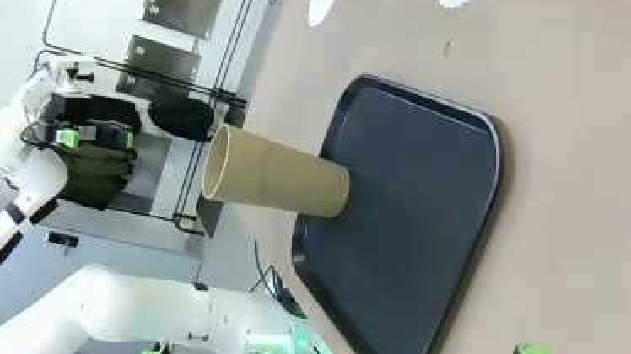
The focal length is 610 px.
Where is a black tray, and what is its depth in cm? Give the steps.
Location: (385, 265)
Endpoints: (349, 343), (436, 98)
Size in the image = √((436 - 349)² + (343 - 98)²) = 260 px
True size ≈ 26.4 cm
Depth = focal length · true size / size in the image = 610 · 26.4 / 260 = 61.9 cm
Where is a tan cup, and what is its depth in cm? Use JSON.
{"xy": [250, 171], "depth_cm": 64.8}
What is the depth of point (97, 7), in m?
3.901
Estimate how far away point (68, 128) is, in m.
0.863
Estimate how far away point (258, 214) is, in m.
0.976
